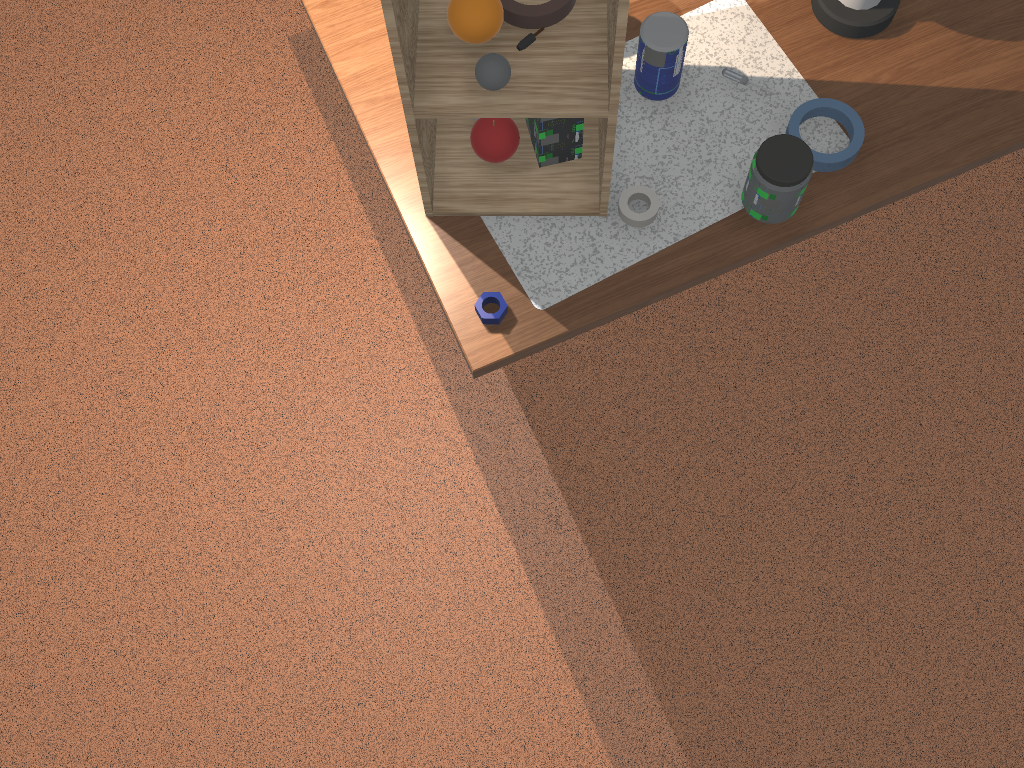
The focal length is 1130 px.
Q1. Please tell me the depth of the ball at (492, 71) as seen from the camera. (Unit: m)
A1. 1.31 m

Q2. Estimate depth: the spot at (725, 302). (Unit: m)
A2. 2.49 m

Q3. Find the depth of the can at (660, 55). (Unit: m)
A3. 1.52 m

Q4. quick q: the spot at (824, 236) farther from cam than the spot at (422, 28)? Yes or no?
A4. Yes

